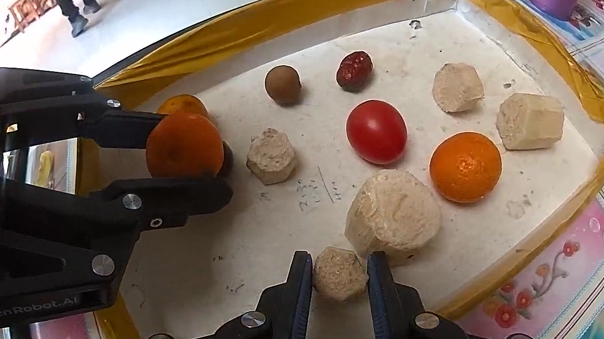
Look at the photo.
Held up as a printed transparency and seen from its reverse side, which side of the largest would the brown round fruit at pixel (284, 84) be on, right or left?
right

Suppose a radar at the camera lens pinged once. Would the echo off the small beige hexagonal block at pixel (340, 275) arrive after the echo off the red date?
no

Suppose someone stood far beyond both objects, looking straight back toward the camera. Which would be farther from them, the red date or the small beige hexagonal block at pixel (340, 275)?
the small beige hexagonal block

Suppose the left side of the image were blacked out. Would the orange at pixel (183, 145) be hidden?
yes

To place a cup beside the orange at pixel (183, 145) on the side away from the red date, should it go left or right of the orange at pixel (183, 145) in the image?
left

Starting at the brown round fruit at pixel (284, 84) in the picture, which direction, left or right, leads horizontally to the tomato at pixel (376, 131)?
right

